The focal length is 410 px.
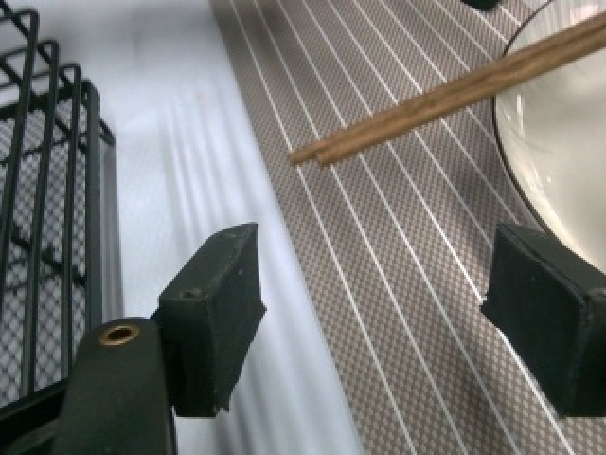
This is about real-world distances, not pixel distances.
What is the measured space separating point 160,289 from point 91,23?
0.20m

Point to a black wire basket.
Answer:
(6, 190)

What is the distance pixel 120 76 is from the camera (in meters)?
0.23

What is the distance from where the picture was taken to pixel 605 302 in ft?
0.20

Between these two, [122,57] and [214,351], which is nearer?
[214,351]

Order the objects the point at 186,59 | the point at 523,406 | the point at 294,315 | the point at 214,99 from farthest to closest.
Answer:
the point at 186,59 > the point at 214,99 > the point at 294,315 > the point at 523,406

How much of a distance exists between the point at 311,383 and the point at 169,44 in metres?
0.20

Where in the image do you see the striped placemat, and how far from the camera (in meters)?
(396,285), 0.134 meters

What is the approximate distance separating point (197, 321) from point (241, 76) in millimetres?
165

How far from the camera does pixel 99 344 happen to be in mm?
69

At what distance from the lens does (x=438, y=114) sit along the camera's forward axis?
124 mm

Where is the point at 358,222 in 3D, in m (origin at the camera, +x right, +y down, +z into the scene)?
(0.021, -0.002, 0.150)

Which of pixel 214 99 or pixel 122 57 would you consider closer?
pixel 214 99

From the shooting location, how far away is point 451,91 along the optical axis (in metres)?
0.12

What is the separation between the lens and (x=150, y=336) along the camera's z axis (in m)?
0.07

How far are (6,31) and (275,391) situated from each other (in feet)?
0.95

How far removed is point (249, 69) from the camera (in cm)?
21.1

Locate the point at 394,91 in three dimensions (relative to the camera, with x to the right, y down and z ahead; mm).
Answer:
(42, -61, 182)

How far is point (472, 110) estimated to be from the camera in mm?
167
